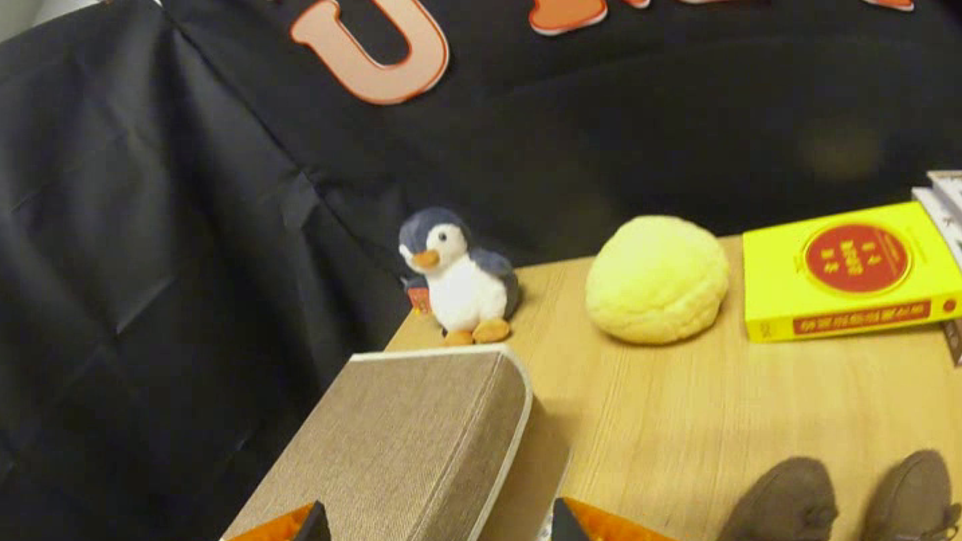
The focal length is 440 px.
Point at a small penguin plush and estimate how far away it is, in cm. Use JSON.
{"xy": [472, 279], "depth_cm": 61.1}
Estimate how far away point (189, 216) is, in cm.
83.3
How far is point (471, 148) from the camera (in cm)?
72.1
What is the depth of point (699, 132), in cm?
47.8
